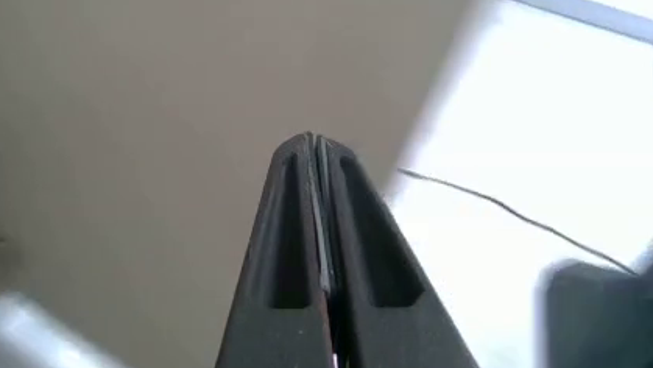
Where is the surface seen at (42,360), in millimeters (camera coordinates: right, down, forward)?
(-429, 268, 725)

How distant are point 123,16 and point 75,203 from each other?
238 mm

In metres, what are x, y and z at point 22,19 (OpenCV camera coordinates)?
(-0.243, -0.132, 0.379)

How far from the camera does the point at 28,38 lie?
1.280ft

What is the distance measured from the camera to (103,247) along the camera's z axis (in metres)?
0.56

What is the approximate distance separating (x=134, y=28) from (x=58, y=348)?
0.58 meters

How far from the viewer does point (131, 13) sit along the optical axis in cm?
36.5

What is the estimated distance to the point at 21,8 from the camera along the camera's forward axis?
1.225ft

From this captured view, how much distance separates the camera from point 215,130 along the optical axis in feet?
1.40

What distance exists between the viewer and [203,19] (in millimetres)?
362

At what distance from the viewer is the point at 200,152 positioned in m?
0.45

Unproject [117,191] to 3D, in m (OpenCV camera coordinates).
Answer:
(-0.212, 0.007, 0.495)

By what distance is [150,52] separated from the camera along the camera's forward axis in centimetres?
38.6

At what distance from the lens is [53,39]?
388 millimetres

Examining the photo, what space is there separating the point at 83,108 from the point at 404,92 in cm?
28.0
